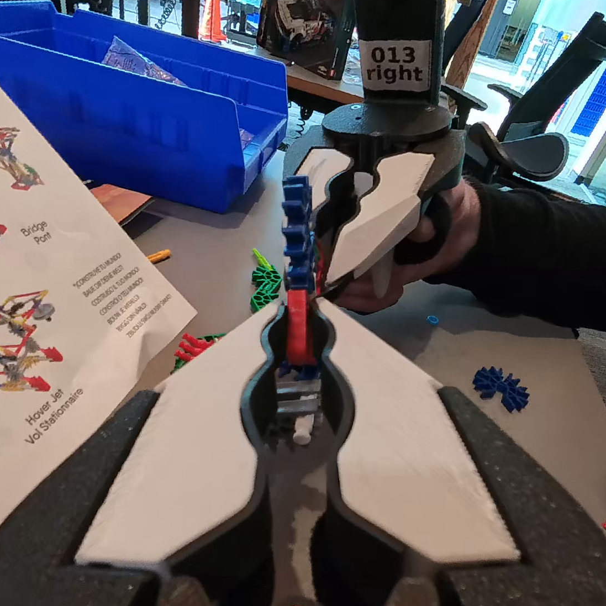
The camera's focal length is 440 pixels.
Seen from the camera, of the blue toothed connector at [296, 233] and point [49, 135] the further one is point [49, 135].
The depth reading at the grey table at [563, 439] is 28.1 centimetres.
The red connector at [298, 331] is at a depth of 13.6 centimetres.
